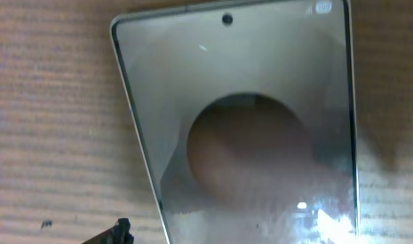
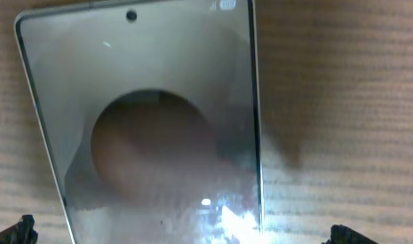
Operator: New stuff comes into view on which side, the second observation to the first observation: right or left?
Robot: Left
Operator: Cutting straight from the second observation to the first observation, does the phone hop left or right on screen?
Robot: Right
